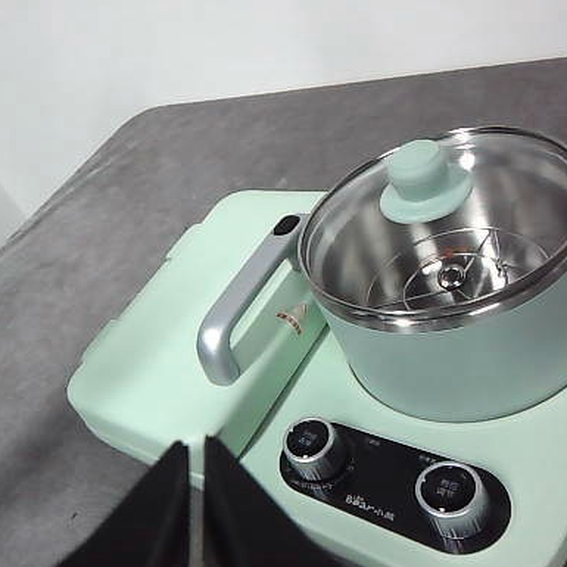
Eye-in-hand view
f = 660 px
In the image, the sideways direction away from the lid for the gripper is left.
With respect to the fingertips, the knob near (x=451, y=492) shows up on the right side of the frame.
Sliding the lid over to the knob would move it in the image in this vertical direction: down.
